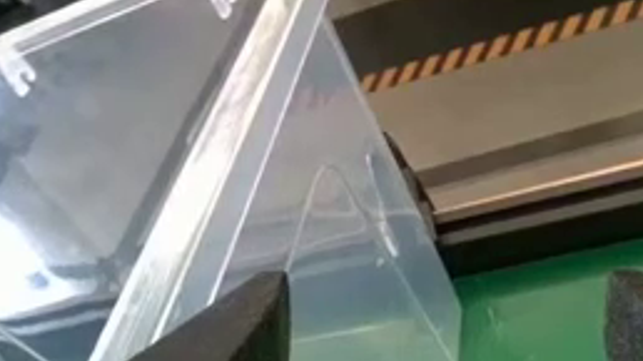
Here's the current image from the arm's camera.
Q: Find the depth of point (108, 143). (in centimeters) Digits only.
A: 27.9
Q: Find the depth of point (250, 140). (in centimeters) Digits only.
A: 14.3
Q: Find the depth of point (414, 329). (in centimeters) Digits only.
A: 25.2
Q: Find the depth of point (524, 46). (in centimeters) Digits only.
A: 203.2
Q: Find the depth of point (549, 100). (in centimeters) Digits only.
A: 180.4
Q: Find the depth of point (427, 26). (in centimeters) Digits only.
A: 236.5
